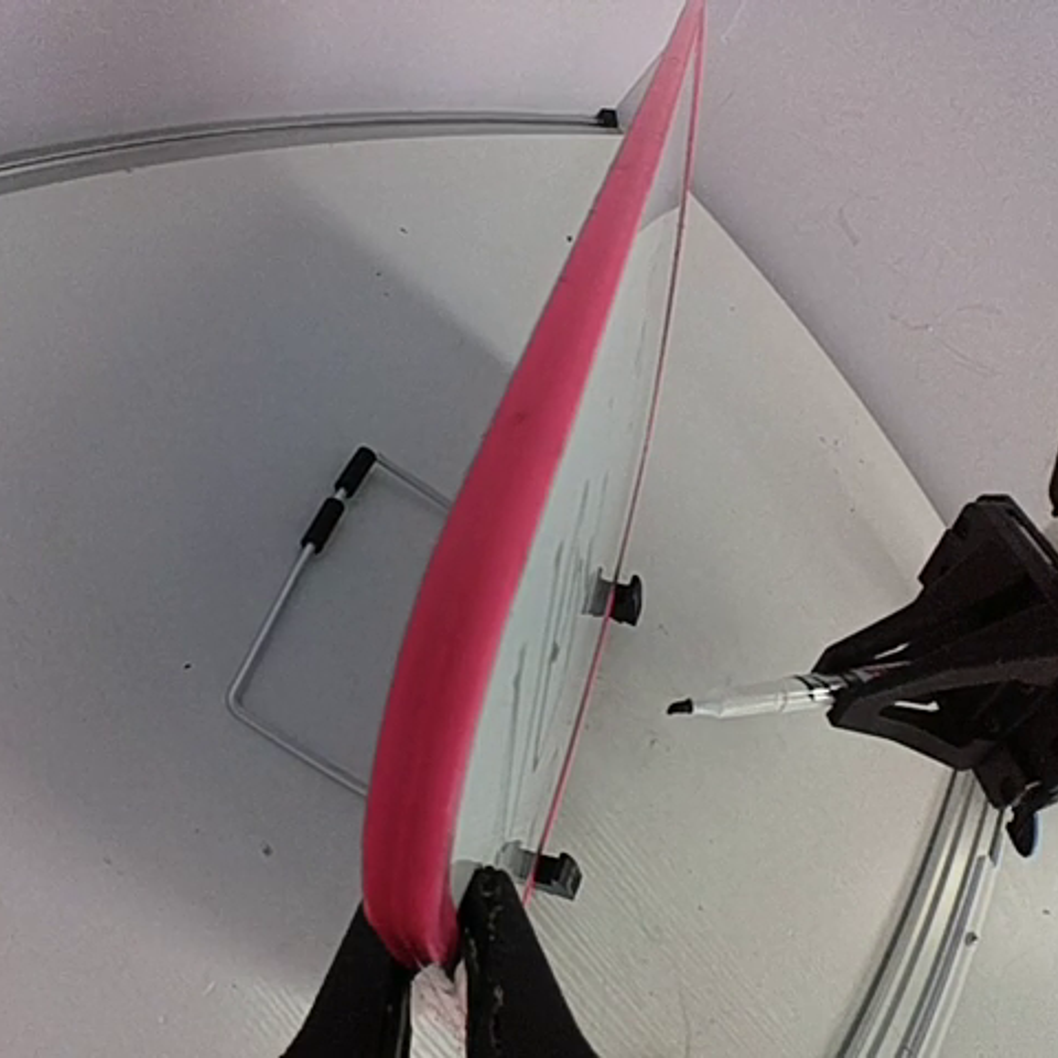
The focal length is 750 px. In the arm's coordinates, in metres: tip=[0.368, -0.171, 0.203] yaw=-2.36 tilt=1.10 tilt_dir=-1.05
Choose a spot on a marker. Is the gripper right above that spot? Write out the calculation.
Marker: pixel (805, 693)
Going straight down, the gripper lands at: (204, 921)
Offset right in the picture ~ 0.128 m
Offset up in the picture ~ 0.057 m
Picture right, in the arm's axes = (cos(yaw), sin(yaw)) = (cos(-2.36), sin(-2.36)) = (-0.710, -0.704)
Picture up, in the arm's axes = (-sin(yaw), cos(yaw)) = (0.704, -0.710)
Move = offset right * picture right + offset up * picture up = 0.128 * (-0.710, -0.704) + 0.057 * (0.704, -0.710) = (-0.051, -0.131) m
Target = tip + move = (0.368, -0.171) + (-0.051, -0.131) = (0.317, -0.302) m
Distance to move = sqrt((-0.051)**2 + (-0.131)**2) = 0.141 m
Lined up (within 0.02 m)? 0.141 >= 0.02, so no
